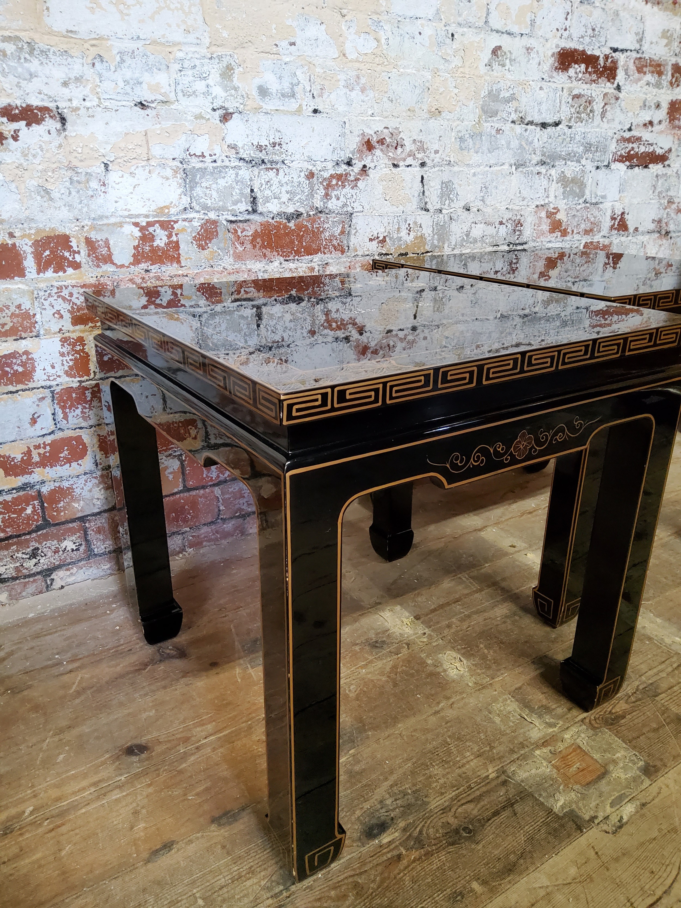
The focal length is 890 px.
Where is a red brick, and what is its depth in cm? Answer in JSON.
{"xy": [288, 238], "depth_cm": 160.5}
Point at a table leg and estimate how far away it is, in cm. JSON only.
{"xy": [304, 676], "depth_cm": 95.1}
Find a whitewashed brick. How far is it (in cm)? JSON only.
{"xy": [284, 137], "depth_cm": 153.6}
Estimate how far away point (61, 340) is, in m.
1.448
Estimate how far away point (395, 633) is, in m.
1.443
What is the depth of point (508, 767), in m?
1.181
